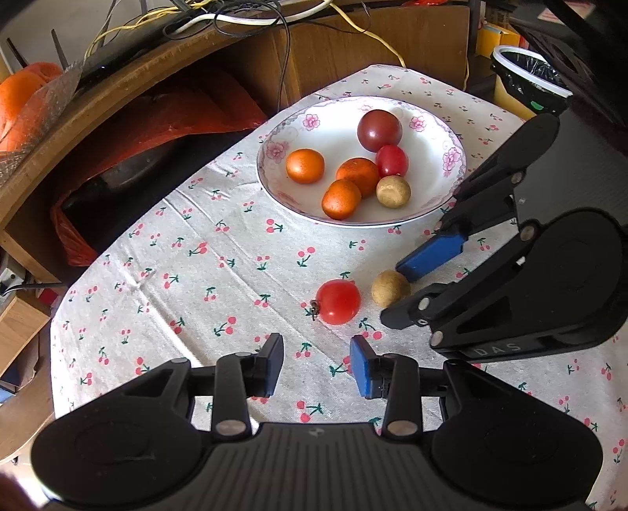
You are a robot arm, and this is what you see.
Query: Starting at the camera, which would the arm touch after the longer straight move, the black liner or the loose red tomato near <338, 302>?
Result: the black liner
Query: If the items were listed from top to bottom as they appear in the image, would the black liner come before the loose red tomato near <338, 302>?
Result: yes
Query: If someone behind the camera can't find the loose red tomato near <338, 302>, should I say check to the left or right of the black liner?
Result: left
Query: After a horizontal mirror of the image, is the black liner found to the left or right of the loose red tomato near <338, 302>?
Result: left
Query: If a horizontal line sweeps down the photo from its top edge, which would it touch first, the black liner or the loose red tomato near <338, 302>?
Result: the black liner
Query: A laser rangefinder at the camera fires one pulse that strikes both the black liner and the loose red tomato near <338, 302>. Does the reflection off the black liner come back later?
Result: yes
